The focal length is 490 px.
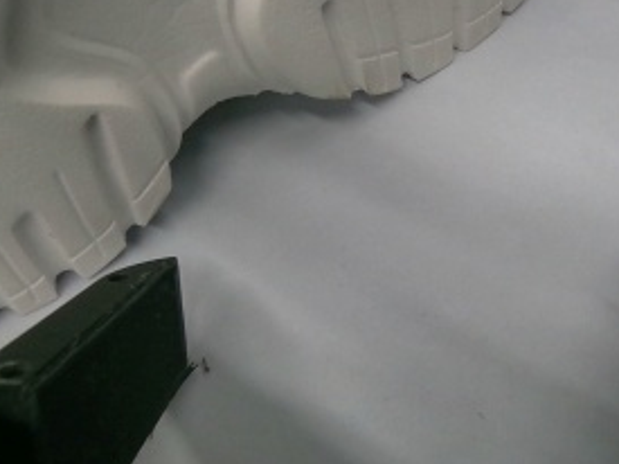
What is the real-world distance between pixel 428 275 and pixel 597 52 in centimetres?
8.4

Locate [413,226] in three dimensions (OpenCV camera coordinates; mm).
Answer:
(28, -2, 129)

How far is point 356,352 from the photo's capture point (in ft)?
0.393

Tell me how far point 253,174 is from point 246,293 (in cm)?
3.6

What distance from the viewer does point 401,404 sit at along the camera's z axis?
4.45 inches

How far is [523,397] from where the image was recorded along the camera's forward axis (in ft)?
0.352

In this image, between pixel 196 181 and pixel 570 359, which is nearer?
pixel 570 359

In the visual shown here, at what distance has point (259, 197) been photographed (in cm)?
14.3

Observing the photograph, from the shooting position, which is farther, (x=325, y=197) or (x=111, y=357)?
(x=325, y=197)

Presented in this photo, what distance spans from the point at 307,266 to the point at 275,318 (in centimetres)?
1.6

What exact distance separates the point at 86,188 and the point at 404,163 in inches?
3.25

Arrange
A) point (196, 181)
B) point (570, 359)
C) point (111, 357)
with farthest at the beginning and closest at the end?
point (196, 181) > point (570, 359) > point (111, 357)

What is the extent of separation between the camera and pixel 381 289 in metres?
0.124

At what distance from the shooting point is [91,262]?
0.143 m

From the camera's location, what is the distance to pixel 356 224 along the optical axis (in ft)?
0.436

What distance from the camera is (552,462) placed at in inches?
3.98

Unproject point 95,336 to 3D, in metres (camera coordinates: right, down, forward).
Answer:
(-0.029, 0.014, 0.070)

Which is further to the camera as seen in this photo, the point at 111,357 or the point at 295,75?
the point at 295,75

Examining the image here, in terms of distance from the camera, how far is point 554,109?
0.132 metres

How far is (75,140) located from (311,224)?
2.36 inches

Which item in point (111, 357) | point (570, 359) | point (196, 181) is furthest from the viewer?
point (196, 181)

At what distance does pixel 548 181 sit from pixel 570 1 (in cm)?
6.0

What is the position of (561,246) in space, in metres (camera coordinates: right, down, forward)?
(0.065, 0.004, 0.118)
